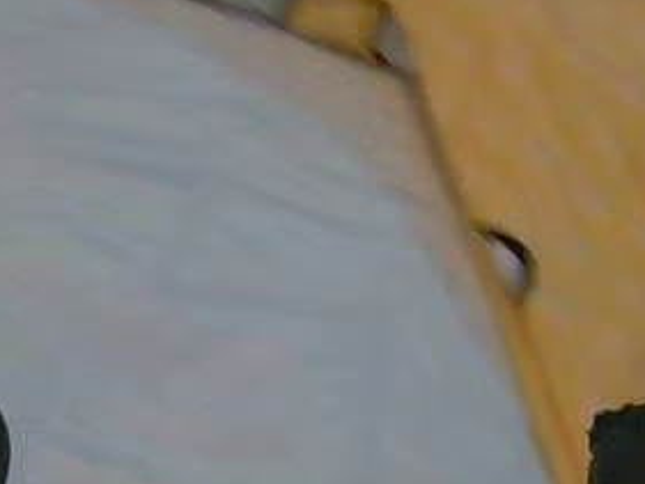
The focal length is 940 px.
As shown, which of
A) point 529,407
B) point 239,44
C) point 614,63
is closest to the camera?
point 529,407

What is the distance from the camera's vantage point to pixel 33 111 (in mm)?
494

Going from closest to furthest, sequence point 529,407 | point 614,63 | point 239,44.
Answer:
point 529,407
point 614,63
point 239,44

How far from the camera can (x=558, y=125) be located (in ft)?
1.387

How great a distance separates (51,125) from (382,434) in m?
0.253

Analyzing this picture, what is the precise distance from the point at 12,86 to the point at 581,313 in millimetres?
327

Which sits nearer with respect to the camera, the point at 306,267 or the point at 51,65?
the point at 306,267

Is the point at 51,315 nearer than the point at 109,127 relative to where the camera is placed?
Yes

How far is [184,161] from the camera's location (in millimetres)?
462

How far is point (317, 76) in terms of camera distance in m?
0.516

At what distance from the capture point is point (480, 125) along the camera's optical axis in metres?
0.426

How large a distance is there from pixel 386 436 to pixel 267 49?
0.268 meters

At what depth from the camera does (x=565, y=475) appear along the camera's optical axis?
1.106ft

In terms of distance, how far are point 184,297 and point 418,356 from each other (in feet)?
0.331

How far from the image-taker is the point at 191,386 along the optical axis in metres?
0.358

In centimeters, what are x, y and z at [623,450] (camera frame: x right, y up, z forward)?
(3.1, -2.2, 9.7)

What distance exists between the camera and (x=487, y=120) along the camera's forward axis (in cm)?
42.7

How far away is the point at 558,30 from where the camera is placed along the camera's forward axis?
1.539 ft

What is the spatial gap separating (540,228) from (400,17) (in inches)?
5.88

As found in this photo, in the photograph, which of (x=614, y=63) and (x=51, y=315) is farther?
(x=614, y=63)

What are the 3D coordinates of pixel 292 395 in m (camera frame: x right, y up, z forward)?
(-0.012, -0.060, 0.356)

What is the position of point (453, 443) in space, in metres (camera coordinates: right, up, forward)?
(0.048, -0.076, 0.345)

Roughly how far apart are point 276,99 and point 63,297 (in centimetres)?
16.9
